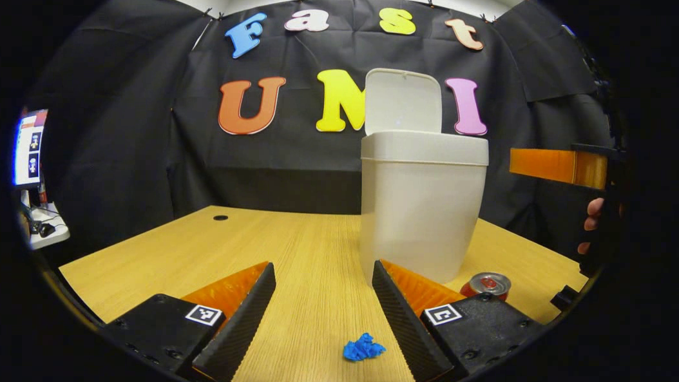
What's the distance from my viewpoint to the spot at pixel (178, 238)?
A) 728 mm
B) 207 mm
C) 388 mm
C)

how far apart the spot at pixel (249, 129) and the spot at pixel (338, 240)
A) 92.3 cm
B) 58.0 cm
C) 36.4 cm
B)

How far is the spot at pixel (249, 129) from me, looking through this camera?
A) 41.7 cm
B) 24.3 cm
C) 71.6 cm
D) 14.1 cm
C)

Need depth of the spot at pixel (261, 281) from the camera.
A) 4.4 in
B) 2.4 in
A)

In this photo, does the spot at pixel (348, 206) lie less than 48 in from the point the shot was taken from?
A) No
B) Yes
B)

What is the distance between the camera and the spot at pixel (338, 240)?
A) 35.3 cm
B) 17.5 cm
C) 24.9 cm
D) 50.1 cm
D)

